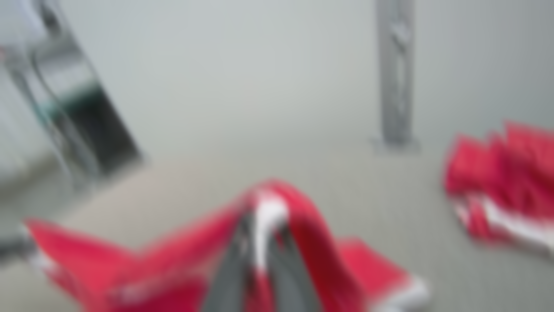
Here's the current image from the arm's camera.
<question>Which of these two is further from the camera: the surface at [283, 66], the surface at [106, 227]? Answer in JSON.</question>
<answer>{"answer": "surface at [283, 66]"}</answer>
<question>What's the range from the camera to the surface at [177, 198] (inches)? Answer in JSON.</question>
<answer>{"answer_in": 17.5}</answer>
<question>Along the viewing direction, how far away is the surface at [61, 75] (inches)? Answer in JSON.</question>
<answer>{"answer_in": 63.5}</answer>
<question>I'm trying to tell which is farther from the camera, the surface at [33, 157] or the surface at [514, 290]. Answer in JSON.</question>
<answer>{"answer": "surface at [33, 157]"}</answer>
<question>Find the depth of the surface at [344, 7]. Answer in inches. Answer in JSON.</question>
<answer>{"answer_in": 22.4}</answer>
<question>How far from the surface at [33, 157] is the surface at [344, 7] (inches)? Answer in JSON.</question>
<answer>{"answer_in": 84.7}</answer>
